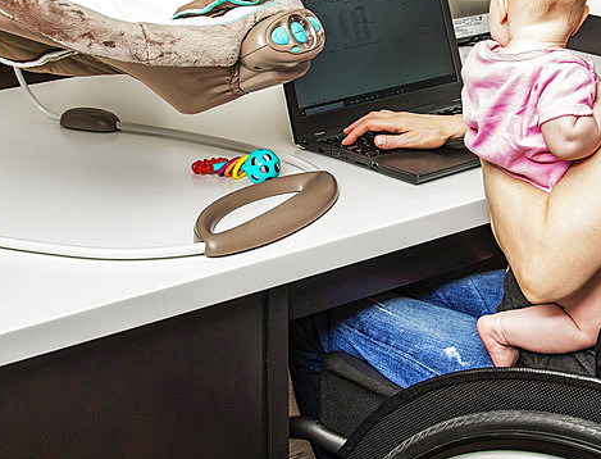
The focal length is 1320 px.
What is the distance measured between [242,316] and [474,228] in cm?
39

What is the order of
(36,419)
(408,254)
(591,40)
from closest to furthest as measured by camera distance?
(36,419)
(408,254)
(591,40)

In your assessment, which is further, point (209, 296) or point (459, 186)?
point (459, 186)

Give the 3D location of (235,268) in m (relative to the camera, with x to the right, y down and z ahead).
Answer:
(-0.07, 0.04, 1.50)

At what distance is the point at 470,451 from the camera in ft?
4.74

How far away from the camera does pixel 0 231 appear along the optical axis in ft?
5.27

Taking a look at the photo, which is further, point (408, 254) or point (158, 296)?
point (408, 254)

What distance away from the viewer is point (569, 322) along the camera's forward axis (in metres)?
1.59

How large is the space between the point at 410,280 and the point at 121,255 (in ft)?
1.37

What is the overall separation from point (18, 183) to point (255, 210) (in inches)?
13.8

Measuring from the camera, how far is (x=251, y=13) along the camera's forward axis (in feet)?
5.25

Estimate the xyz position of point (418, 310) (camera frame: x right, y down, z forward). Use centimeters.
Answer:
(16, 11, 174)

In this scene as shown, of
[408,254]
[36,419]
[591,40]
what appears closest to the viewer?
[36,419]

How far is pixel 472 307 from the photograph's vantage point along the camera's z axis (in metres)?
1.85

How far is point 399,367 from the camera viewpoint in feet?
5.53

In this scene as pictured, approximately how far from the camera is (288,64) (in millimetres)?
1584

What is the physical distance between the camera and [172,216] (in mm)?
1661

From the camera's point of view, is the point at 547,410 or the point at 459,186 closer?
the point at 547,410

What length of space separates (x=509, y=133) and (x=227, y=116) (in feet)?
2.20

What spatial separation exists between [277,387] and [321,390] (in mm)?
169

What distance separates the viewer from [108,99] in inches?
87.4

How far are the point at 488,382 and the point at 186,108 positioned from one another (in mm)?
506

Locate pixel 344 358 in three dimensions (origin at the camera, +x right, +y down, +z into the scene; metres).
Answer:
(0.06, 0.17, 1.73)
